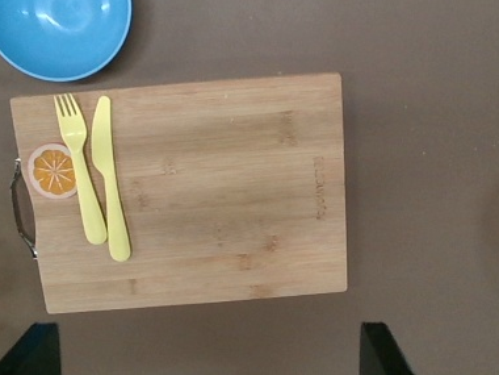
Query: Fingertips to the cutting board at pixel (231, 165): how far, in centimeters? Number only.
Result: 35.7
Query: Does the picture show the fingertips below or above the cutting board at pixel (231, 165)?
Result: below
